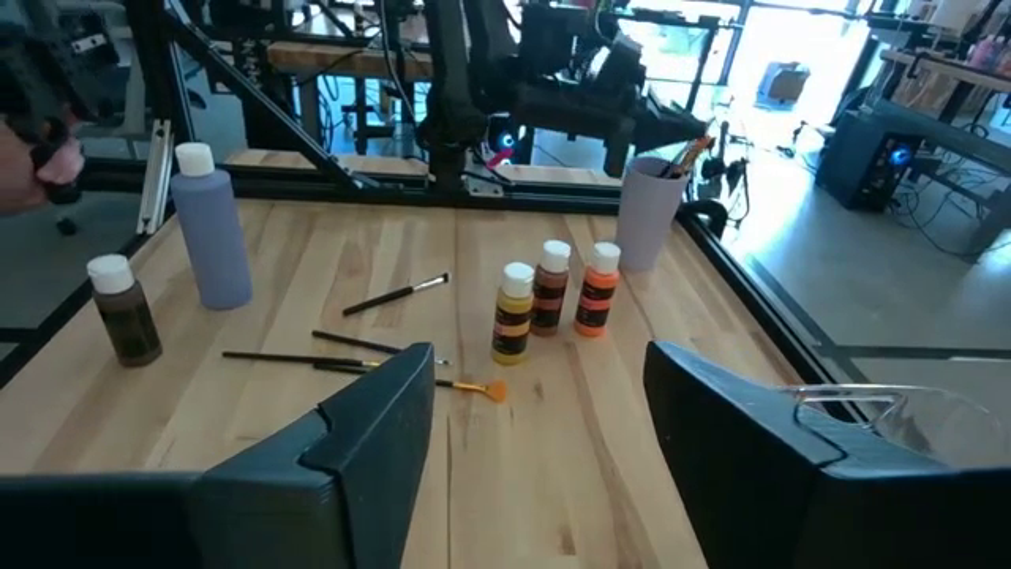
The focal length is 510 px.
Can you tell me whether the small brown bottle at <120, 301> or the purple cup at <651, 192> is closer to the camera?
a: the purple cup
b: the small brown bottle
b

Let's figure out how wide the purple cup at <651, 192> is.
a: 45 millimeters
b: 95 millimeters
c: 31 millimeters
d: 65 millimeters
d

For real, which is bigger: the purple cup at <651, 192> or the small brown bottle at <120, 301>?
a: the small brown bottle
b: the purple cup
b

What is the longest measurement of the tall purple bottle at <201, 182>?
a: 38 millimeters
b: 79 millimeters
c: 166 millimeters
c

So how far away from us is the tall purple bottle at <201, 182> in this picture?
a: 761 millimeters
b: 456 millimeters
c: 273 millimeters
b

